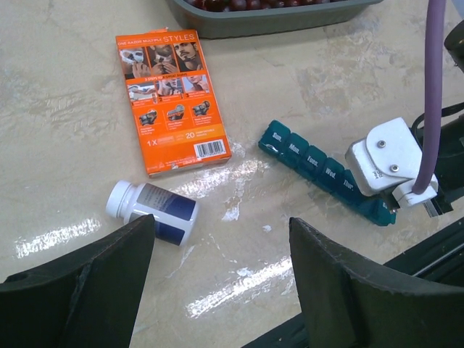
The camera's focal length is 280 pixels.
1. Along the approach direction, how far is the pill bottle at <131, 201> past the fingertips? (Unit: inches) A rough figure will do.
approximately 3 inches
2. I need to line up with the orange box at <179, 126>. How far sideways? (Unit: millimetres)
57 millimetres left
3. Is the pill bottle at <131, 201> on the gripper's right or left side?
left
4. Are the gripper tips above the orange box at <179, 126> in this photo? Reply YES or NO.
NO
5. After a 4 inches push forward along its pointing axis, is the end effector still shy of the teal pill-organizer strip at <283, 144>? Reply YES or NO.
YES
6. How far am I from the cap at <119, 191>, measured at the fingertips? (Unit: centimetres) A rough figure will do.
approximately 17 centimetres
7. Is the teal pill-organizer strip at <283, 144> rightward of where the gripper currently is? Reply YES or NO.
YES
